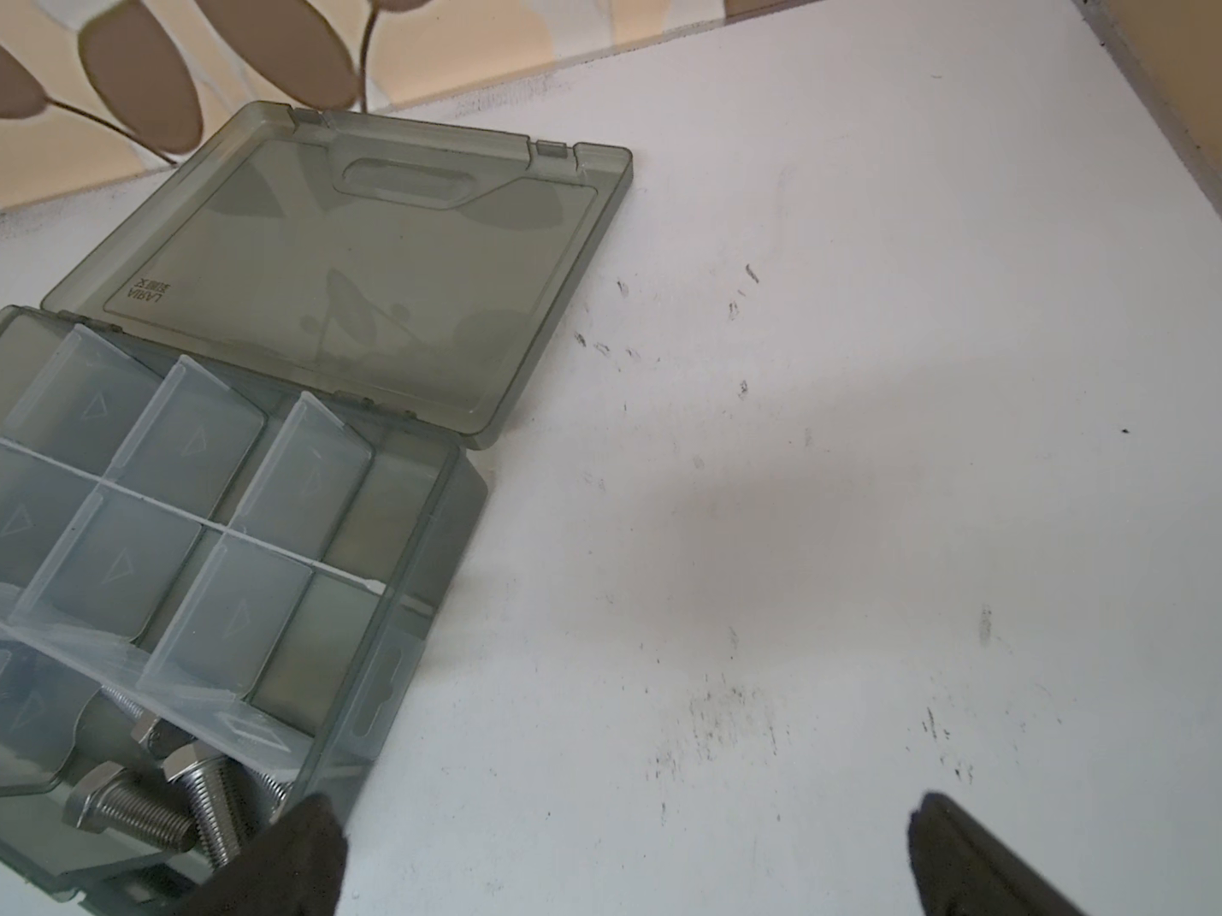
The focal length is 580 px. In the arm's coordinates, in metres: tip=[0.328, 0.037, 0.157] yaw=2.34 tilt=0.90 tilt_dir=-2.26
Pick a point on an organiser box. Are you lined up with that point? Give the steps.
Organiser box: pixel (376, 702)
Spot straight below the gripper: (673, 797)
Error right in the image: about -0.117 m
Error up in the image: about 0.033 m
Image right, in the arm's axes = (cos(yaw), sin(yaw)) = (cos(2.34), sin(2.34)) = (-0.696, 0.718)
Image up, in the arm's axes = (-sin(yaw), cos(yaw)) = (-0.718, -0.696)
Move = error right * image right + error up * image up = -0.117 * (-0.696, 0.718) + 0.033 * (-0.718, -0.696) = (0.058, -0.107) m
Goal = tip + move = (0.328, 0.037) + (0.058, -0.107) = (0.386, -0.070) m
Distance to move = sqrt(0.058^2 + (-0.107)^2) = 0.122 m
Lined up (within 0.02 m)? 0.122 >= 0.02, so no
